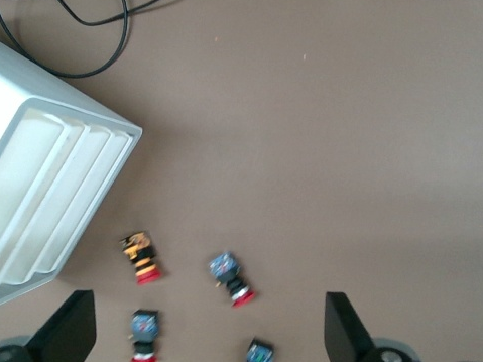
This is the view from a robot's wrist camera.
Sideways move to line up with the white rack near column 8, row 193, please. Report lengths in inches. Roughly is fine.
My estimate is 9 in to the left.
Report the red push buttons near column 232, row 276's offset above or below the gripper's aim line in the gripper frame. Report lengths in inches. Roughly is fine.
Move 5 in down.
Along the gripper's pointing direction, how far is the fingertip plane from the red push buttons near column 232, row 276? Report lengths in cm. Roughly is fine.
Something like 40 cm.
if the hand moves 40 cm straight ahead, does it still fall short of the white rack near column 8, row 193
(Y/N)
N
